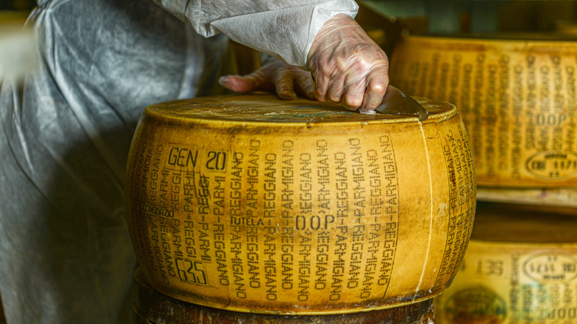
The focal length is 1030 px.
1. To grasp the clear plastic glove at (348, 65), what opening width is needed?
8.7 cm.
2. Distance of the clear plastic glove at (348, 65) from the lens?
120.8 cm.
